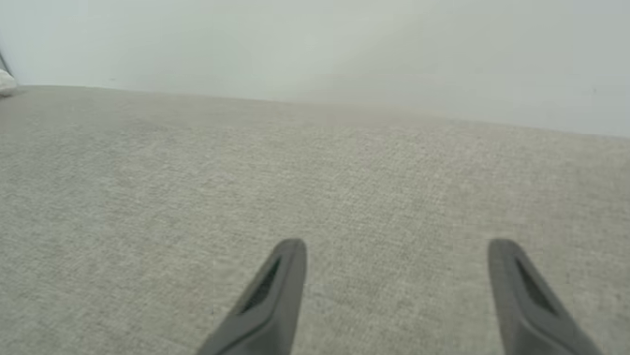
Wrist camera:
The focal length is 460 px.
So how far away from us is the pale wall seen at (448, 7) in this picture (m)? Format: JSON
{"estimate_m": 0.449}
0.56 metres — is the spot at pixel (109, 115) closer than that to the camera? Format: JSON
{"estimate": true}
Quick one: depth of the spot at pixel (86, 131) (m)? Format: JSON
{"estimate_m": 0.334}
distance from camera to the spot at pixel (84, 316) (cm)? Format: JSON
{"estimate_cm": 16.0}
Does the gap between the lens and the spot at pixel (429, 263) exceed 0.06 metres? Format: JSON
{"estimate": true}
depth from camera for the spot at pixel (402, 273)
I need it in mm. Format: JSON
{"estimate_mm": 153}
